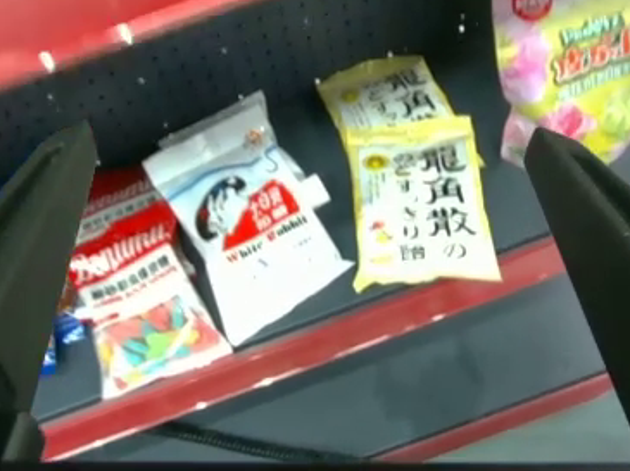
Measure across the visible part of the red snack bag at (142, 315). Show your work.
Actual size ≈ 15.6 cm
Endpoints: (107, 232), (168, 375)
Size in the image = √((168 − 107)² + (375 − 232)²) = 155 px
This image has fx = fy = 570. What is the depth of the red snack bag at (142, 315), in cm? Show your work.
Distance = focal length × actual size / size in the image = 570 × 15.6 / 155 = 57.4 cm
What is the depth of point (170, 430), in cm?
87.3
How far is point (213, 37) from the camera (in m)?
0.604
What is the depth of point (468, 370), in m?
0.851
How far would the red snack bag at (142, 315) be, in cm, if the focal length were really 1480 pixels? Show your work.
Distance = focal length × actual size / size in the image = 1480 × 15.6 / 155 = 149.0 cm
